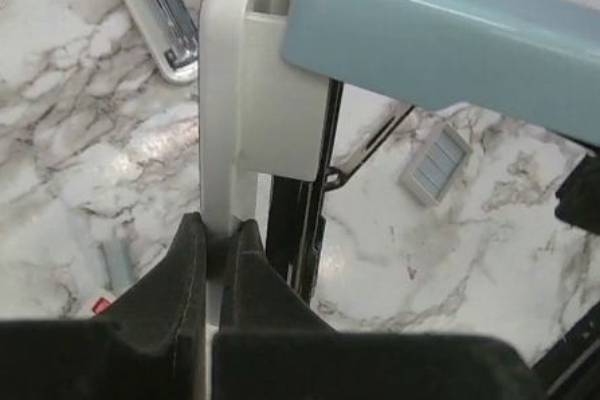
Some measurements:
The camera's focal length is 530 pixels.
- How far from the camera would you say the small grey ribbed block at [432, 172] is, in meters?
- ~0.373 m
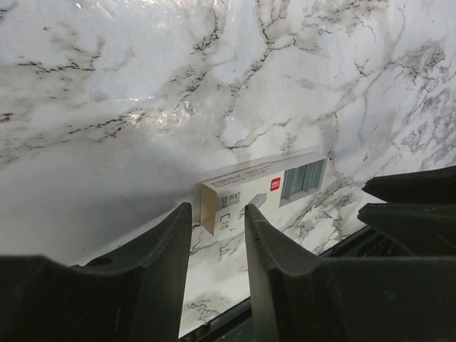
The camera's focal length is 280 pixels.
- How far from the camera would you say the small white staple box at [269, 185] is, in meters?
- ~0.174 m
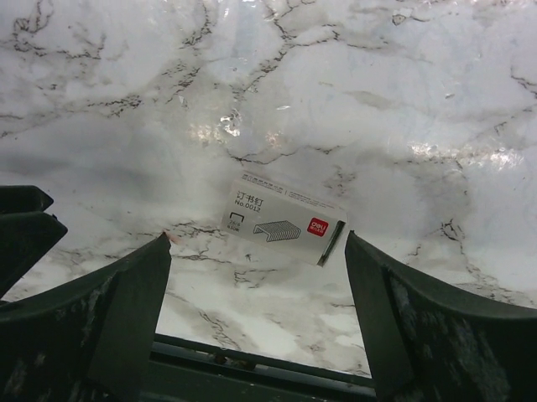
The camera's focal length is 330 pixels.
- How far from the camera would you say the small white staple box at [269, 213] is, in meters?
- ~0.162 m
